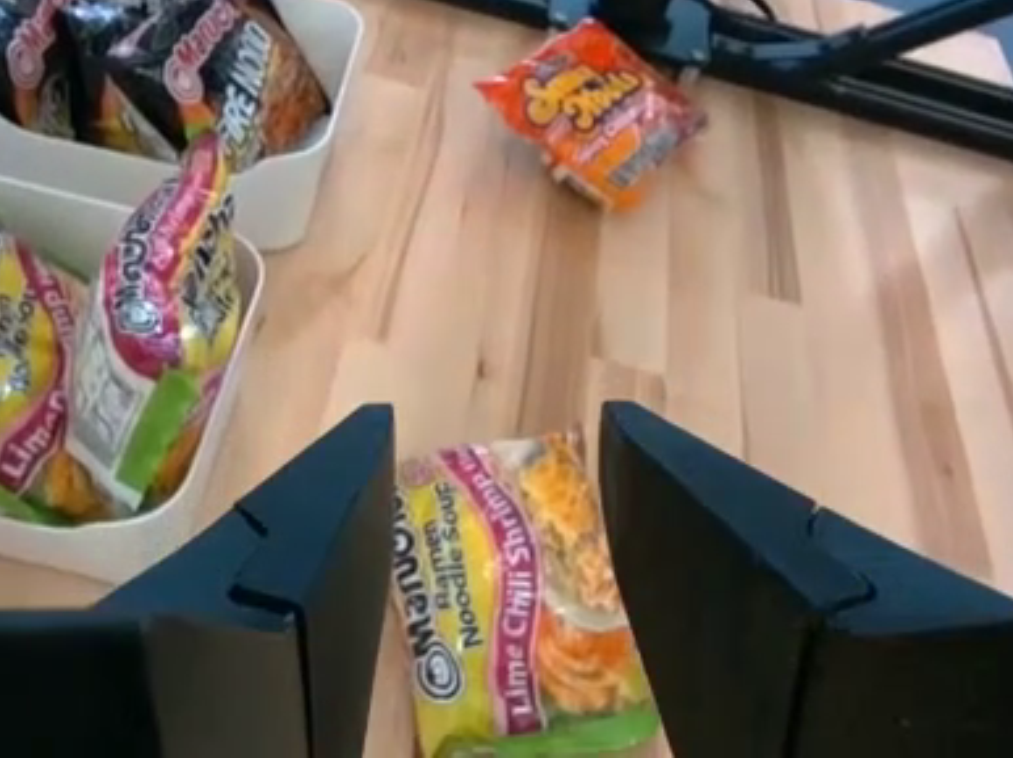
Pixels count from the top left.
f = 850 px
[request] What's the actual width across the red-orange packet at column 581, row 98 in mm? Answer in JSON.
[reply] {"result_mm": 107}
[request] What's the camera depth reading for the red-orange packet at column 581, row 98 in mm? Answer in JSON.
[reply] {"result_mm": 534}
